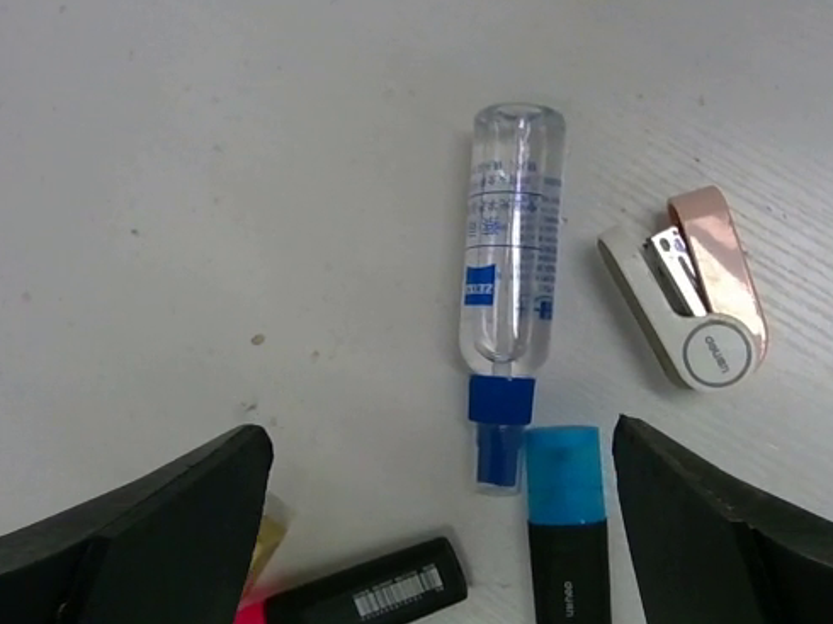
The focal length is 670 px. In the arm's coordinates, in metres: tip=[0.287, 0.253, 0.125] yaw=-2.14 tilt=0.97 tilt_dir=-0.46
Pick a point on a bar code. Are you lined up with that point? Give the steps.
Bar code: at (402, 590)
Where the gripper would land, going straight down: (486, 427)
Offset right in the image ~ -0.033 m
Offset up in the image ~ -0.058 m
Image right, in the arm's axes = (cos(yaw), sin(yaw)) = (cos(-2.14), sin(-2.14)) = (-0.539, -0.842)
Image up, in the arm's axes = (-sin(yaw), cos(yaw)) = (0.842, -0.539)
Move = offset right * image right + offset up * image up = -0.033 * (-0.539, -0.842) + (-0.058) * (0.842, -0.539) = (-0.031, 0.059) m
Goal = tip + move = (0.287, 0.253) + (-0.031, 0.059) = (0.256, 0.312) m
Distance to move = sqrt((-0.031)**2 + 0.059**2) = 0.067 m
Lined up (within 0.02 m)? 0.067 >= 0.02, so no
